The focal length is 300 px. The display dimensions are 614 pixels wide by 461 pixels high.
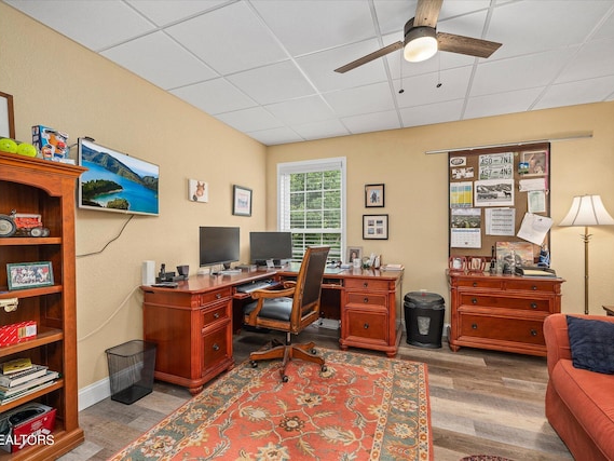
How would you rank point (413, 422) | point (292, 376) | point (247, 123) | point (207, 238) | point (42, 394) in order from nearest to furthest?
point (42, 394) < point (413, 422) < point (292, 376) < point (207, 238) < point (247, 123)

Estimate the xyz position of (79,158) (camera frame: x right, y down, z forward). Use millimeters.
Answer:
(-1604, -510, 2058)

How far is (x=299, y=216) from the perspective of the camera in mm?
4518

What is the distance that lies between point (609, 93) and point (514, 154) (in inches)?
35.1

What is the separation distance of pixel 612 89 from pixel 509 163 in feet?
3.26

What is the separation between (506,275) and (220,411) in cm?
301

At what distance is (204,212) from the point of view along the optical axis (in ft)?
10.9

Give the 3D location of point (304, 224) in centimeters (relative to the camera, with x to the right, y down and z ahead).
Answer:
(-4, -10, 448)

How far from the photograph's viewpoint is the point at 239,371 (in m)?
2.68

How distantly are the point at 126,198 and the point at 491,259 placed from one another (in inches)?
151

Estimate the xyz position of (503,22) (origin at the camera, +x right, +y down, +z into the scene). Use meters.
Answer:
(1.28, -1.36, 1.96)

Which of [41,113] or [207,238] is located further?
[207,238]

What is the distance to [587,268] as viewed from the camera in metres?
3.10

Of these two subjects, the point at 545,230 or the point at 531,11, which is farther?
the point at 545,230

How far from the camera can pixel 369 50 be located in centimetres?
226

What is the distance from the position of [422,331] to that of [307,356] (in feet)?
4.59

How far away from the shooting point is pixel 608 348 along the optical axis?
5.57 feet

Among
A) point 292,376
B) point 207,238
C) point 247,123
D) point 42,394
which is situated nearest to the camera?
point 42,394

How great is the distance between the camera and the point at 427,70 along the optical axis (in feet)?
8.33

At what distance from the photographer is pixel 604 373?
5.44 ft

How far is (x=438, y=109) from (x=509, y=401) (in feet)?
9.28

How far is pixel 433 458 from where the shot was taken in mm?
1686
